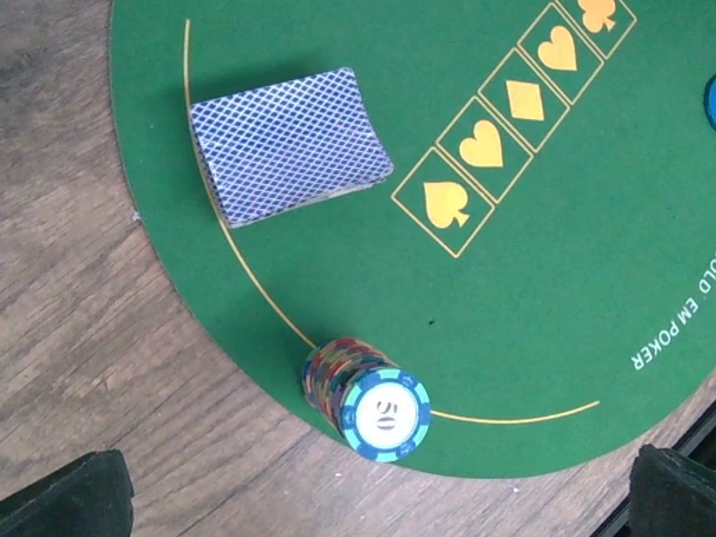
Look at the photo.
(1) width of the blue-and-white diamond-backed card at pixel [290, 144]? Measure in centimetres. Round it.
Solution: 6
(2) Whats the length of the blue-and-white diamond-backed card at pixel [290, 144]
Measure in centimetres. Round it.
Solution: 9
(3) Checking: how far is the blue-and-white diamond-backed card at pixel [290, 144] from my camera right now? Measure in centimetres. Round it.
Solution: 27
